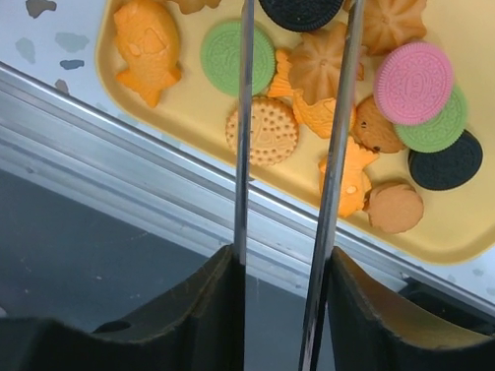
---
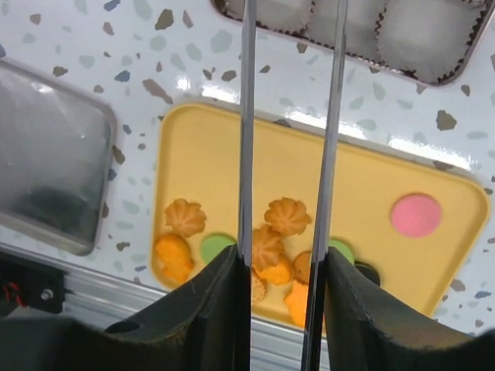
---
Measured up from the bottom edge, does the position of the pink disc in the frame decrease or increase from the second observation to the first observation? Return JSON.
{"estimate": "increase"}
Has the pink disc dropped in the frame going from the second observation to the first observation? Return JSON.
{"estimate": "no"}
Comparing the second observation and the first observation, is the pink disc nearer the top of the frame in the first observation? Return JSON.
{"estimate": "yes"}
